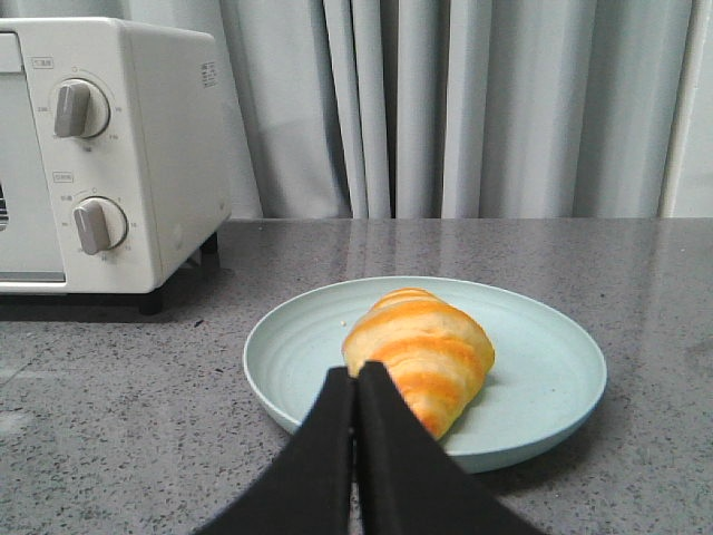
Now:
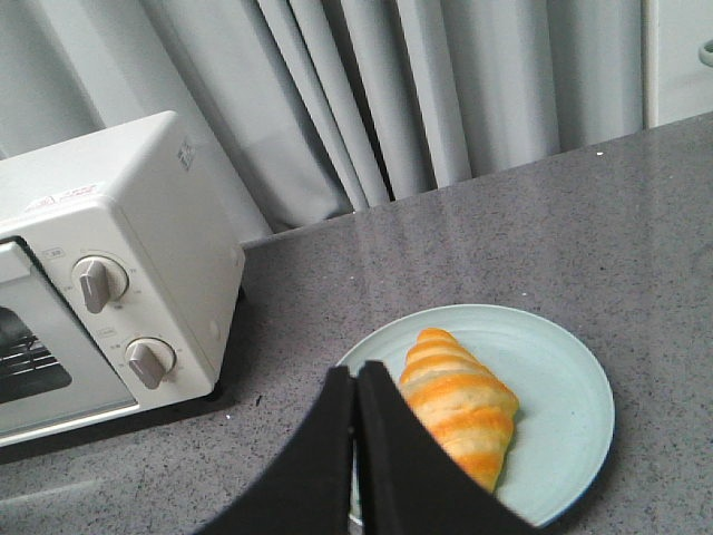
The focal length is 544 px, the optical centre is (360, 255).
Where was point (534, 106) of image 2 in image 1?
[555, 164]
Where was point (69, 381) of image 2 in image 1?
[3, 229]
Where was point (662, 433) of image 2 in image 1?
[654, 426]
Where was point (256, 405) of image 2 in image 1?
[195, 326]
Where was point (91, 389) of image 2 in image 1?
[22, 248]
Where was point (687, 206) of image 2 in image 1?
[697, 271]
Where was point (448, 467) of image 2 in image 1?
on the gripper
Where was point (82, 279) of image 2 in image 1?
[63, 90]
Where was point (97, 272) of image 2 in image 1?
[80, 91]
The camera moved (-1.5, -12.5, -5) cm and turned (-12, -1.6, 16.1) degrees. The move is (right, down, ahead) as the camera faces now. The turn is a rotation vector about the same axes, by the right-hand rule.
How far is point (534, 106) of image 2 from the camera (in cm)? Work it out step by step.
In image 1: (555, 164)
Lens distortion: small
With the camera's turn undone = (555, 164) rotated by (12, 1.6, -16.1) degrees = (534, -18)
Parallax in y = -18 - 106 = -124 px
Pixels from centre = -18 - 255 = -273 px
Depth = (focal length * move down - pixels from centre * move ahead) / parallax = (544 * (-12.5) - (-273) * (-5)) / (-124) = (-6800 - 1365) / (-124) = -8165 / (-124) = 65.8 cm
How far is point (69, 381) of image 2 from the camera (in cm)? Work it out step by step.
In image 1: (3, 229)
Lens distortion: small
With the camera's turn undone = (3, 229) rotated by (12, 1.6, -16.1) degrees = (11, 214)
Parallax in y = 214 - 381 = -167 px
Pixels from centre = 214 - 255 = -41 px
Depth = (focal length * move down - pixels from centre * move ahead) / parallax = (544 * (-12.5) - (-41) * (-5)) / (-167) = (-6800 - 205) / (-167) = -7005 / (-167) = 41.9 cm
